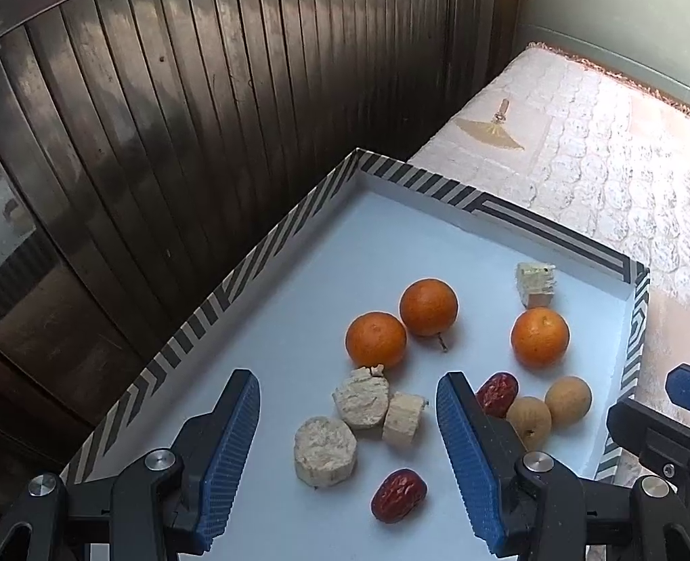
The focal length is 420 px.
So how far away from us is the dark slatted metal door at pixel (x=217, y=112) in this picture?
0.290 meters
How far does the camera sit from the surface at (x=53, y=374)?
0.235 meters
Which sits in front relative to the camera, the surface at (x=378, y=201) or the surface at (x=221, y=440)?
The surface at (x=221, y=440)
the depth at the surface at (x=324, y=384)?
0.225 meters
I'd like the distance from the camera to the surface at (x=654, y=122).
0.407 meters
So how far away from us is the surface at (x=450, y=204) in this picture?
0.282 meters
distance from camera to the surface at (x=437, y=303)?
0.219 meters
